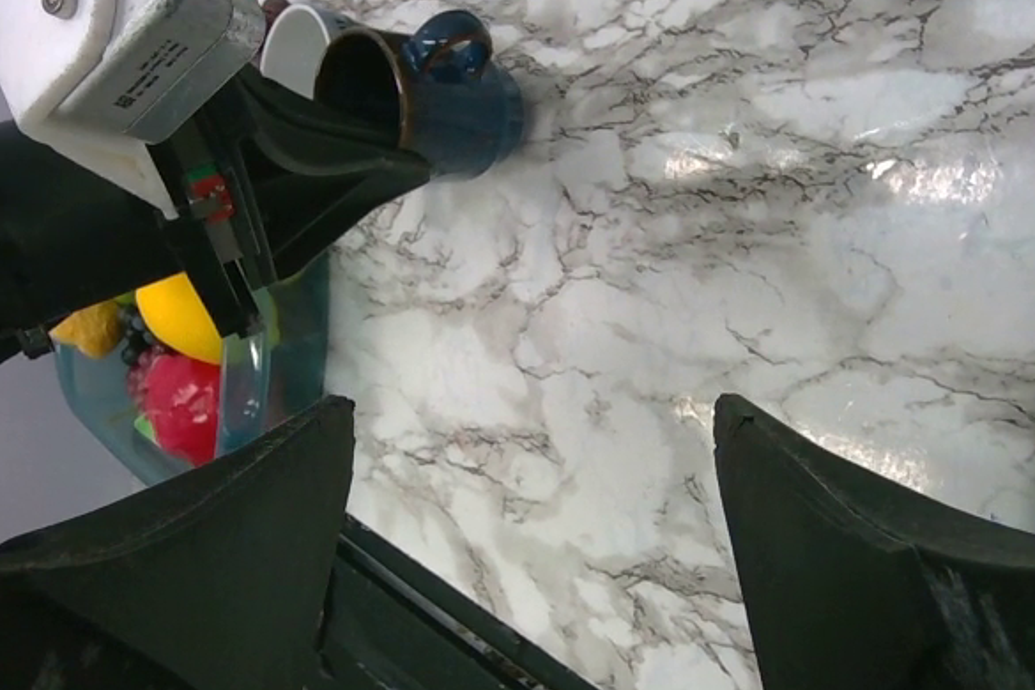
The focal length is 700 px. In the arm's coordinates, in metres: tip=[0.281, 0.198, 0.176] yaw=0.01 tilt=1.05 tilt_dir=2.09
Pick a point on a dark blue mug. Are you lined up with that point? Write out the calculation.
Dark blue mug: pixel (432, 87)
Where the gripper would land if it went straight down: (814, 364)
Offset right in the image ~ -0.120 m
Offset up in the image ~ 0.113 m
Image right, in the arm's axes = (cos(yaw), sin(yaw)) = (cos(0.01), sin(0.01)) = (1.000, 0.010)
Image up, in the arm's axes = (-sin(yaw), cos(yaw)) = (-0.010, 1.000)
Move = offset right * image right + offset up * image up = -0.120 * (1.000, 0.010) + 0.113 * (-0.010, 1.000) = (-0.121, 0.112) m
New position = tip + move = (0.281, 0.198) + (-0.121, 0.112) = (0.160, 0.310) m
Distance to move = sqrt((-0.121)**2 + 0.112**2) = 0.165 m
Lined up (within 0.02 m)? 0.165 >= 0.02, so no
